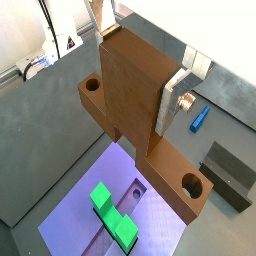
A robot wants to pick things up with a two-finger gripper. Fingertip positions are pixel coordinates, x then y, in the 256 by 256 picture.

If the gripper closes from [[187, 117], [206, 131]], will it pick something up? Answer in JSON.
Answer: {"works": true}

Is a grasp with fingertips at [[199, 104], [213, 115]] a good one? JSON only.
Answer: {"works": false, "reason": "off_balance"}

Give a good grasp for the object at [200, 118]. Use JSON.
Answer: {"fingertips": [[194, 115], [206, 124]]}

